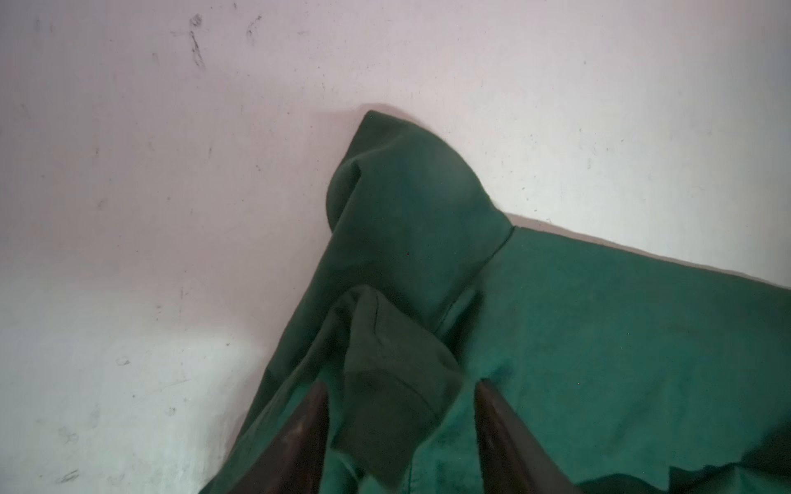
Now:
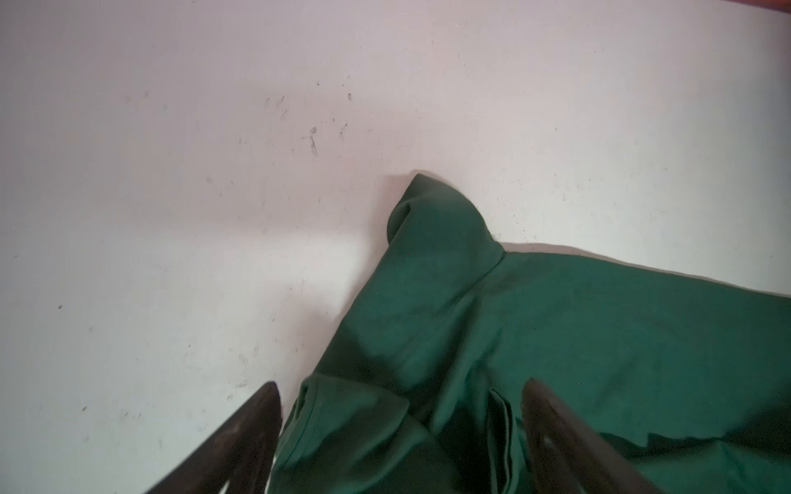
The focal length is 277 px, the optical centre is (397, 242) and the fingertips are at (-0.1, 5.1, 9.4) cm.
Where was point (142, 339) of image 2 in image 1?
out of view
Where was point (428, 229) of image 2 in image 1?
[393, 205]
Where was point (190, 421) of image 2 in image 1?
out of view
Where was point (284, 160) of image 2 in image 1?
[137, 72]
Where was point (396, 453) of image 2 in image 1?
out of view
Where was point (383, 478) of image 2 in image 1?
out of view
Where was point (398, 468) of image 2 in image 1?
out of view
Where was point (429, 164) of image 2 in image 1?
[404, 99]
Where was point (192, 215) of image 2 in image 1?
out of view
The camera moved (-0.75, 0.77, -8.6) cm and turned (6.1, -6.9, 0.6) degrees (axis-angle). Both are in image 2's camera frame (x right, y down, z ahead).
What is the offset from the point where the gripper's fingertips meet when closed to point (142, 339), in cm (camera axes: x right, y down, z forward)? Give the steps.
Match in image 1: out of view, so can't triangulate
Estimated depth ≈ 20.2 cm
Right of the camera ≈ -18.7 cm
Down from the camera ≈ 6.6 cm
From the fingertips = (right, down, depth) - fingertips = (-18.7, 6.6, 20.2) - (-0.1, 5.1, 9.4) = (-18.6, 1.5, 10.8) cm
Would the fingertips close on that exact spot? no
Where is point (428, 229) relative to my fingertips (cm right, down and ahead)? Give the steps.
Match in image 1: (393, 205)
Lens distortion: small
Corrected for the turn = (393, 205) rotated by (-6.1, 6.9, -0.6) degrees = (426, 234)
Parallax in y = 234 - 229 = 5 px, too small to triangulate
Estimated depth ≈ 22.0 cm
Right of the camera = (x - centre x) * depth / focal length = (428 - 397) * 22.0 / 277 = 2.5 cm
Down from the camera = (y - centre y) * depth / focal length = (229 - 242) * 22.0 / 277 = -1.0 cm
From the fingertips = (right, down, depth) - fingertips = (2.5, -1.0, 22.0) - (-0.1, 5.1, 9.4) = (2.6, -6.1, 12.6) cm
Would the fingertips close on that exact spot? no
